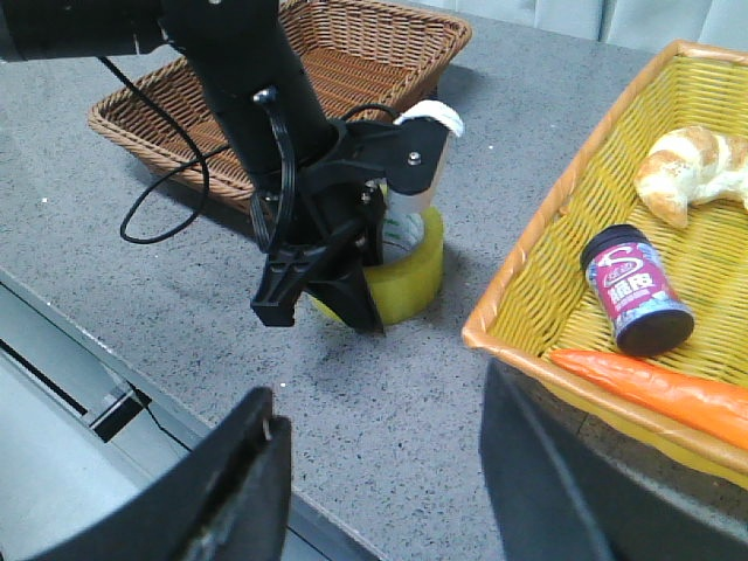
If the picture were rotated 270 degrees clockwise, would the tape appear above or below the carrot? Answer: Below
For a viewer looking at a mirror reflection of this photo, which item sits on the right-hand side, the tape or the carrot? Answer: The tape
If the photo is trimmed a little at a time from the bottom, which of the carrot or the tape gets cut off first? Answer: The carrot
